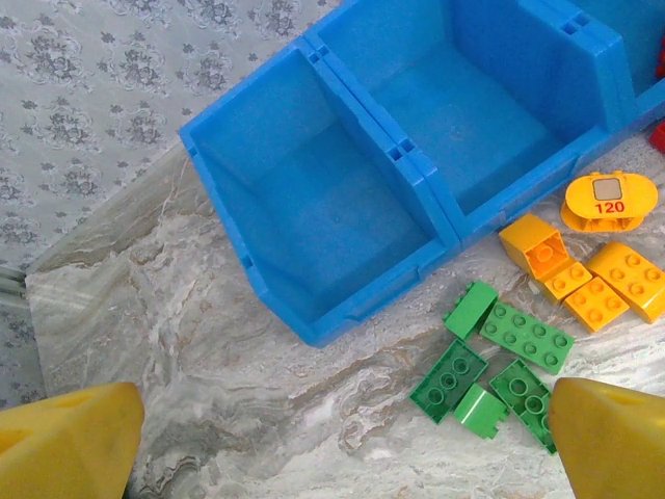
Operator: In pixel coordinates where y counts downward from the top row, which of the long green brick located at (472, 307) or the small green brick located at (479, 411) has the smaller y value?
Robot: the long green brick
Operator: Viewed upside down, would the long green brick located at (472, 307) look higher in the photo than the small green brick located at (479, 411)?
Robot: no
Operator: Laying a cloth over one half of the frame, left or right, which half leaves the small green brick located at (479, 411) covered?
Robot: right
